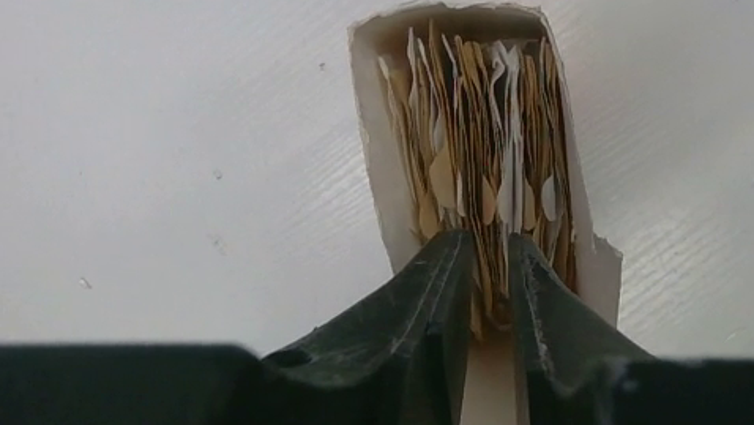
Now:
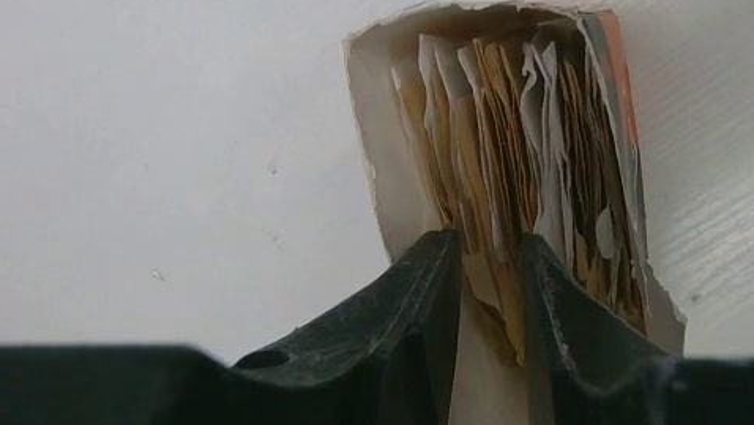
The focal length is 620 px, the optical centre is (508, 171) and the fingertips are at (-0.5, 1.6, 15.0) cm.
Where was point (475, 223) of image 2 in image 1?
[447, 192]
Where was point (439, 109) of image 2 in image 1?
[422, 91]
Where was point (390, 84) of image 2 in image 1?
[378, 70]
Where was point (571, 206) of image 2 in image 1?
[523, 177]
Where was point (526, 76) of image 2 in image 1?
[494, 67]
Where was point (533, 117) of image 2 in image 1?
[499, 102]
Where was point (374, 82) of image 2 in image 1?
[367, 67]
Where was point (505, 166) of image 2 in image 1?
[473, 143]
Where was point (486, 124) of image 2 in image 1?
[461, 106]
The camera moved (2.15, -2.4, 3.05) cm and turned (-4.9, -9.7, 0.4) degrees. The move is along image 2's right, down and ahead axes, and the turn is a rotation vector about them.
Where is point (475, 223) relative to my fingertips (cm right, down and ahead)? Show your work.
In image 1: (447, 192)
Lens distortion: small
With the camera's turn undone = (447, 192) rotated by (4.9, 9.7, -0.4) degrees = (552, 139)
Parallax in y = 139 - 223 = -84 px
Pixels from centre = 139 - 171 = -32 px
Depth = (focal length × move down - pixels from centre × move ahead) / parallax = (620 × (-2.4) - (-32) × 3.05) / (-84) = (-1488 - (-97.6)) / (-84) = -1390.4 / (-84) = 16.6 cm
Right of the camera = (x - centre x) × depth / focal length = (475 - 508) × 16.6 / 620 = -0.9 cm
Down from the camera = (y - centre y) × depth / focal length = (223 - 171) × 16.6 / 620 = 1.4 cm
Offset = (right, down, depth) - fingertips = (-0.9, 1.4, 16.6) - (-0.5, 1.6, 15.0) = (-0.4, -0.2, 1.6) cm
Between the fingers? maybe
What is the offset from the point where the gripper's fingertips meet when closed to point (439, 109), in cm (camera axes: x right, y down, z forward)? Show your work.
In image 1: (422, 91)
Lens distortion: small
With the camera's turn undone = (422, 91) rotated by (4.9, 9.7, -0.4) degrees = (526, 37)
Parallax in x = 526 - 439 = 87 px
Pixels from centre = 526 - 508 = 18 px
Depth = (focal length × move right - pixels from centre × move ahead) / parallax = (620 × 2.15 - 18 × 3.05) / 87 = (1333 - 54.9) / 87 = 1278.1 / 87 = 14.7 cm
Right of the camera = (x - centre x) × depth / focal length = (439 - 508) × 14.7 / 620 = -1.6 cm
Down from the camera = (y - centre y) × depth / focal length = (109 - 171) × 14.7 / 620 = -1.5 cm
Offset = (right, down, depth) - fingertips = (-1.6, -1.5, 14.7) - (-0.5, 1.6, 15.0) = (-1.1, -3.1, -0.3) cm
Between the fingers? no
